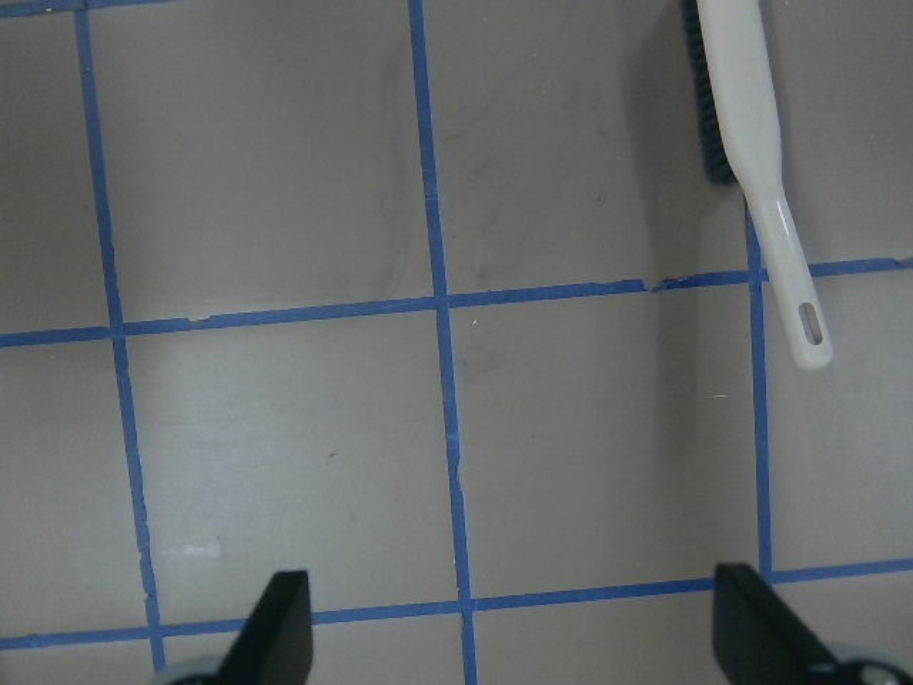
**Work out how the tool tip must move in its own frame to touch the brush at (756, 129). (in meters) A rough figure will do.**
0.19 meters right; 0.17 meters up; 0.30 meters forward

